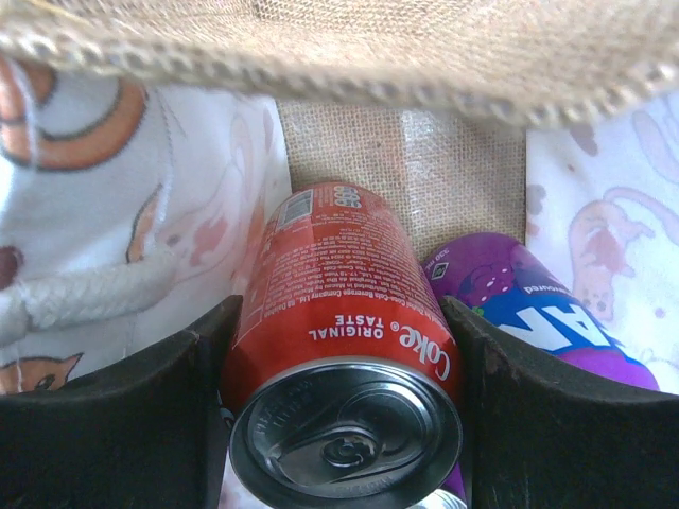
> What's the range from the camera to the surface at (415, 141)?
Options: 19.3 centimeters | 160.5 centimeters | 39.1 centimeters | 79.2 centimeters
19.3 centimeters
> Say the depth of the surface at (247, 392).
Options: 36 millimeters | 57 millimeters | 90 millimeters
90 millimeters
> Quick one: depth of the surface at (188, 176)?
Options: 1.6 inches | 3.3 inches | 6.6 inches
3.3 inches
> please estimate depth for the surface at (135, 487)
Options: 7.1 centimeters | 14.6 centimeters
7.1 centimeters
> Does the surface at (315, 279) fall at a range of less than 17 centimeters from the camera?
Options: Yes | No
Yes
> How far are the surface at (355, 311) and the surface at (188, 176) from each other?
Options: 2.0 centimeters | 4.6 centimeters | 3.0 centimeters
4.6 centimeters
